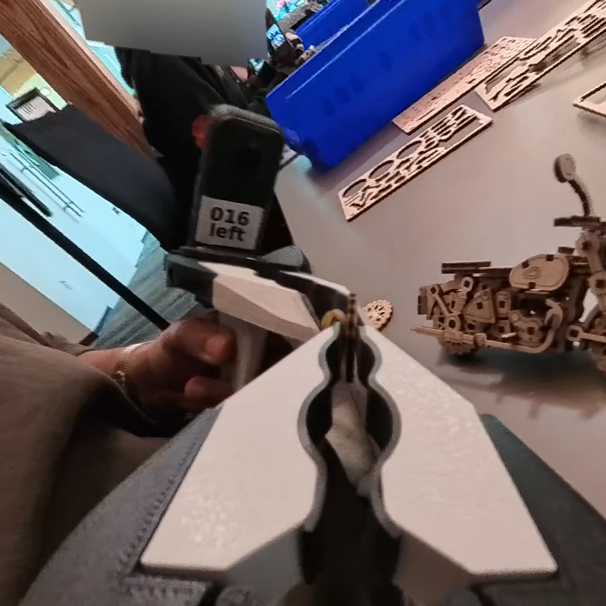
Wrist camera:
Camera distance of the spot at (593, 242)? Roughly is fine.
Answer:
That's 16 cm.
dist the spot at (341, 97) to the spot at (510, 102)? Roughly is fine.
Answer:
About 24 cm.
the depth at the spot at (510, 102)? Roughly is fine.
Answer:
It's 43 cm away.
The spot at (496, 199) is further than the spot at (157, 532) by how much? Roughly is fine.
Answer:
Around 26 cm, I think.
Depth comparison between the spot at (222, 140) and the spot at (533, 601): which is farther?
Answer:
The spot at (222, 140) is the more distant one.
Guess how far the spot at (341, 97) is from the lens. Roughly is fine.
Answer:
Depth: 60 cm.
